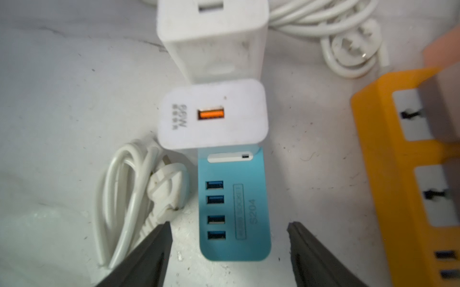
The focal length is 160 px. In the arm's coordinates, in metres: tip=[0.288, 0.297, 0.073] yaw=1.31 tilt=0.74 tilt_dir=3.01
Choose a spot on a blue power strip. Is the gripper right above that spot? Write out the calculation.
Blue power strip: pixel (234, 211)
Where the gripper would land: (231, 226)
Gap right in the picture: about 0.003 m
Gap up in the picture: about 0.010 m
Picture right, in the arm's axes = (cos(yaw), sin(yaw)) = (cos(1.31), sin(1.31)) = (0.258, 0.966)
Picture up, in the arm's axes = (-sin(yaw), cos(yaw)) = (-0.966, 0.258)
Move = gap right * picture right + gap up * picture up = 0.003 * (0.258, 0.966) + 0.010 * (-0.966, 0.258) = (-0.009, 0.005) m
Target = tip + move = (0.288, 0.297) + (-0.009, 0.005) = (0.279, 0.302) m
Distance to move = sqrt((-0.009)^2 + 0.005^2) = 0.010 m
Lined up (within 0.02 m)? 0.010 < 0.02, so yes
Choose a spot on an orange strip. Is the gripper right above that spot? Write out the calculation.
Orange strip: pixel (398, 173)
Where the gripper would land: (231, 226)
Gap right in the picture: about 0.112 m
Gap up in the picture: about 0.033 m
Picture right, in the arm's axes = (cos(yaw), sin(yaw)) = (cos(1.31), sin(1.31)) = (0.258, 0.966)
Picture up, in the arm's axes = (-sin(yaw), cos(yaw)) = (-0.966, 0.258)
Move = gap right * picture right + gap up * picture up = 0.112 * (0.258, 0.966) + 0.033 * (-0.966, 0.258) = (-0.003, 0.117) m
Target = tip + move = (0.288, 0.297) + (-0.003, 0.117) = (0.285, 0.414) m
Distance to move = sqrt((-0.003)^2 + 0.117^2) = 0.117 m
Lined up (within 0.02 m)? 0.117 >= 0.02, so no
